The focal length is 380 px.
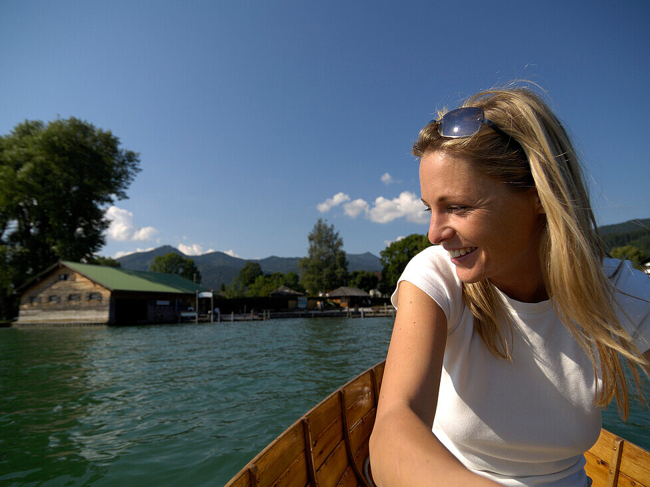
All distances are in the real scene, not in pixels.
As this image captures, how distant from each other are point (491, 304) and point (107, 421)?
788 centimetres

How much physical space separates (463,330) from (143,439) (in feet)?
20.9

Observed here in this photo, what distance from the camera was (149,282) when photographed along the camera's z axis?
39.1 m

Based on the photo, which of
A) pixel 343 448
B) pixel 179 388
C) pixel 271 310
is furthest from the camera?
pixel 271 310

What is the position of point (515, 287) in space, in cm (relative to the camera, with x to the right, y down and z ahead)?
(59, 14, 118)

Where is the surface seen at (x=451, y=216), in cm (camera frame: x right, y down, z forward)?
(33, -7, 100)

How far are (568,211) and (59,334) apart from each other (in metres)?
31.4

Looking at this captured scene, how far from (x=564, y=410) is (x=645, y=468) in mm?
1817

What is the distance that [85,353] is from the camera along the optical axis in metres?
15.9

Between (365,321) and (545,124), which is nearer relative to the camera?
(545,124)

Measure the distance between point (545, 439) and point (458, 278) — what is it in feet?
1.79

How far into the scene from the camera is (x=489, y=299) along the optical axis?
1194 mm

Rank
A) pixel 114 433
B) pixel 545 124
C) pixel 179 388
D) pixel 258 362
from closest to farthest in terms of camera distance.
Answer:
pixel 545 124
pixel 114 433
pixel 179 388
pixel 258 362

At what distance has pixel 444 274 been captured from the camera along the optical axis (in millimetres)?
1092

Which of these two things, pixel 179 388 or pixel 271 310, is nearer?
pixel 179 388

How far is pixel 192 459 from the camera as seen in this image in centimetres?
517

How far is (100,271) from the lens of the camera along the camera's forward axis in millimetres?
36556

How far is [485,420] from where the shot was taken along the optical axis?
1.13 metres

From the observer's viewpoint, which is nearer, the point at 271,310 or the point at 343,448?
the point at 343,448

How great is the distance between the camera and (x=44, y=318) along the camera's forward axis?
34043 millimetres

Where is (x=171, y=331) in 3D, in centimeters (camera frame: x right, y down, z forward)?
(-1096, 632, 2777)

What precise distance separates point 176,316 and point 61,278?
1036 cm

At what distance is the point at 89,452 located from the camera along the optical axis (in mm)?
5540
